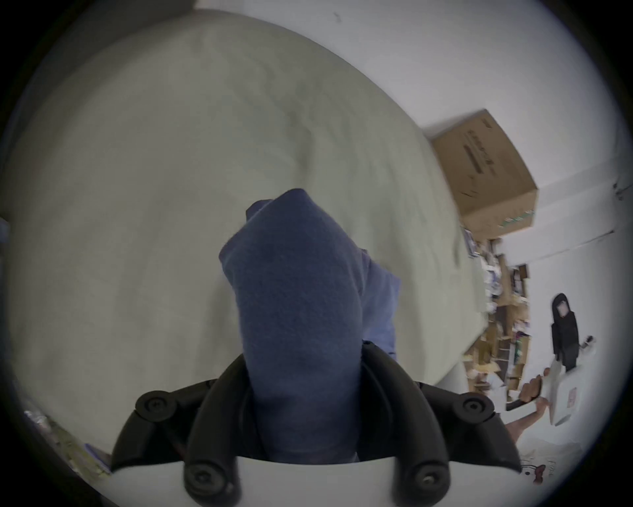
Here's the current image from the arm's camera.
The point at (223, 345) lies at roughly 13 cm from the camera.
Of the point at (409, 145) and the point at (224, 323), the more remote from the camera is the point at (409, 145).
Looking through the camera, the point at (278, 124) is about 21 cm away.
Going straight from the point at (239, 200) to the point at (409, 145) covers 66 cm.
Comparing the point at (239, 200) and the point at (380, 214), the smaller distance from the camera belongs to the point at (239, 200).
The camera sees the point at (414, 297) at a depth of 30 cm.
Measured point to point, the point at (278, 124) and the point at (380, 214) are 21 cm apart.
